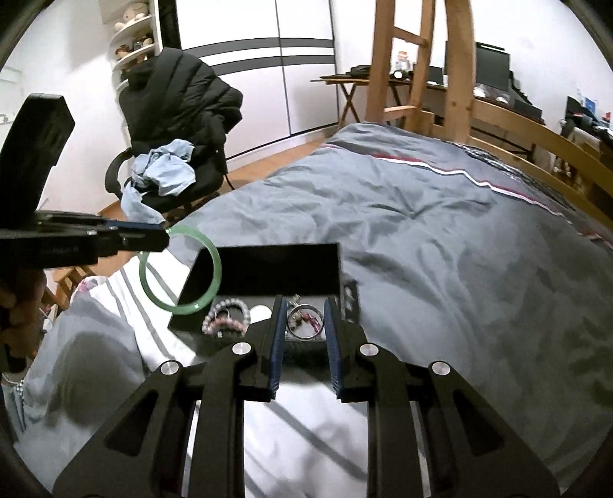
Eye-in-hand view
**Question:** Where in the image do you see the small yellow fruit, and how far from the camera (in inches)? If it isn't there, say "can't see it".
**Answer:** can't see it

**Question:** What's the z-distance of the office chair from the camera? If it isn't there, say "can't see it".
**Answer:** 38.8 inches.

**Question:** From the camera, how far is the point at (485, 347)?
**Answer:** 7.7 inches.

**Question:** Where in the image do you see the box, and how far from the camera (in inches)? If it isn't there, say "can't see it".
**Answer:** (267, 264), 11.3 inches

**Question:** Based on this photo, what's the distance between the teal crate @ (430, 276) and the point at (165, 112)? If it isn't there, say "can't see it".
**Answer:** can't see it

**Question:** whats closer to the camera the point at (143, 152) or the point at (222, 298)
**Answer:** The point at (222, 298).

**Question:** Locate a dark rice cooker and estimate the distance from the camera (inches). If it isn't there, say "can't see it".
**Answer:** can't see it

